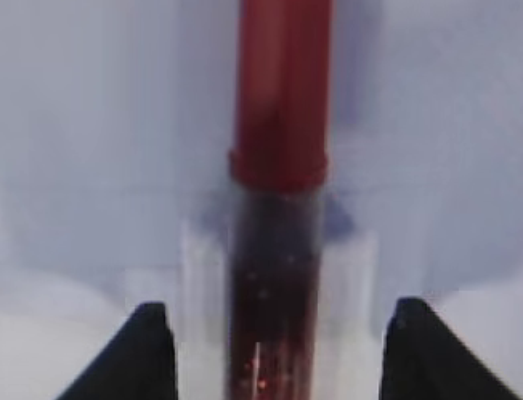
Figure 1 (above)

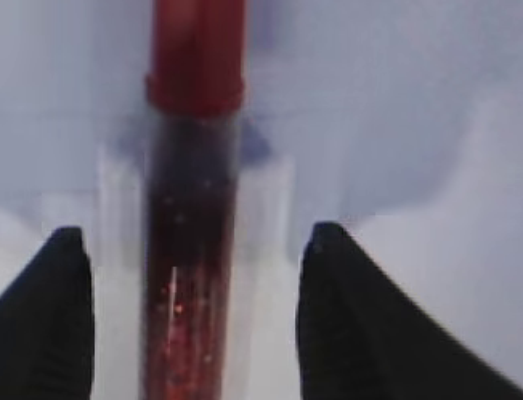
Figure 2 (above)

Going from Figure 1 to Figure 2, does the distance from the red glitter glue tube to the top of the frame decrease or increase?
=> Decrease
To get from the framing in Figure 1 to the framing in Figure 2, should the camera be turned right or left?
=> Right
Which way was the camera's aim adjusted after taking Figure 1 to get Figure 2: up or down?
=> Down
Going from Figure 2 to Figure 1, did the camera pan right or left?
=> Left
